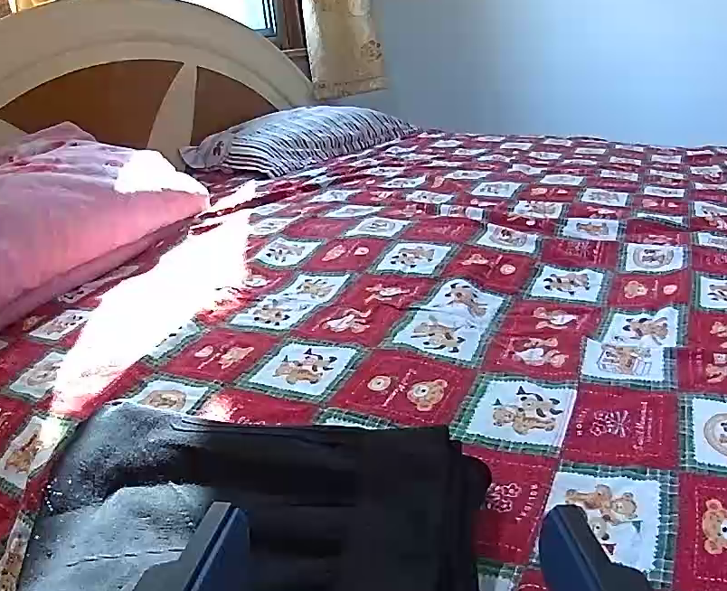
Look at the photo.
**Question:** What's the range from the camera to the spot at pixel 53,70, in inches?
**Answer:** About 41.2 in.

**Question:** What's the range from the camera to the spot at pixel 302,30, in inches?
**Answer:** About 74.7 in.

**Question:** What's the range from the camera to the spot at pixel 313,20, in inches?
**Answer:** About 71.3 in.

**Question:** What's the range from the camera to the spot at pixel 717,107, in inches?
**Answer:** About 72.7 in.

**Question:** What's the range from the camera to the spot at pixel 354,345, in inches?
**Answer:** About 20.0 in.

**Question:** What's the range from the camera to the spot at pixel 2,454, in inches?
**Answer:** About 16.9 in.

